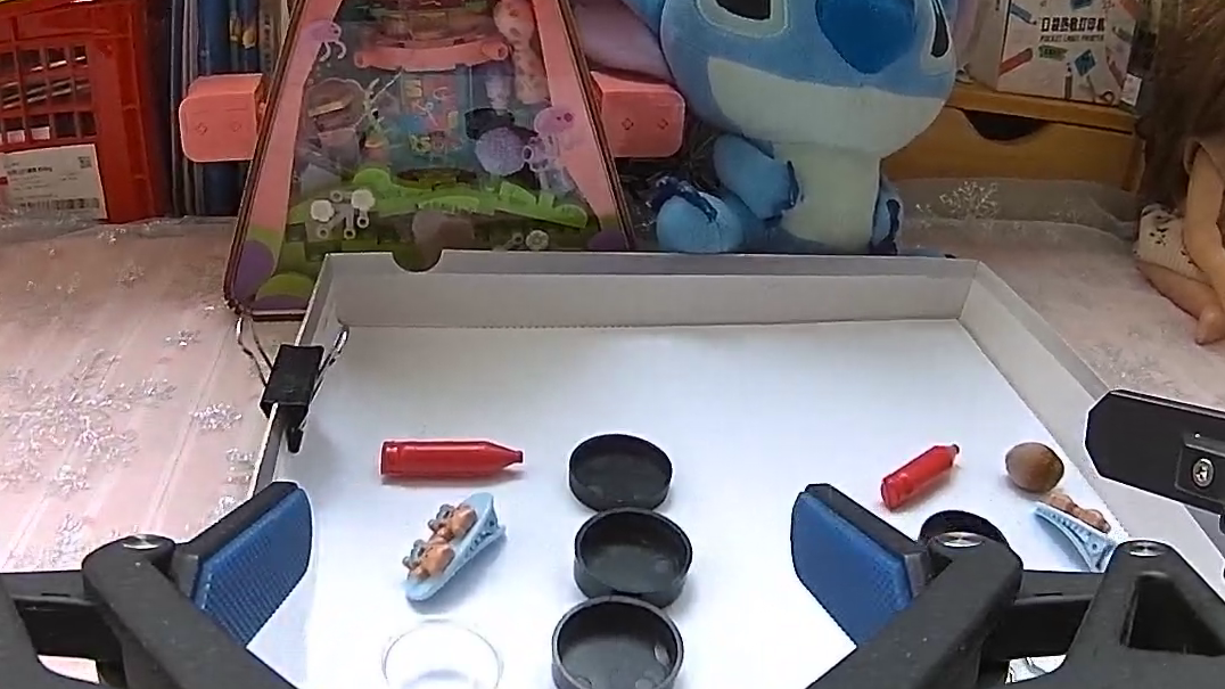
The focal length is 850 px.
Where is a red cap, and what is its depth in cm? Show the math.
Position in the image: (450, 460)
Endpoints: (380, 459), (521, 459)
Apparent size = 521 - 380 = 141 px
Actual size ≈ 4.5 cm
Distance from the camera = focal length × actual size / apparent size = 850 × 4.5 / 141 = 27.1 cm
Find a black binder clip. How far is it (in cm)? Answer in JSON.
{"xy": [296, 383], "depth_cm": 25.4}
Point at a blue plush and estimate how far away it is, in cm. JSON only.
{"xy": [803, 73], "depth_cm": 33.7}
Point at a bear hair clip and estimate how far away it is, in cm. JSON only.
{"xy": [455, 546], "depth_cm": 22.7}
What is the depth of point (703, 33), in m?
0.351
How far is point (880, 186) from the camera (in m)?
0.388
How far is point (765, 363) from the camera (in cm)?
33.9
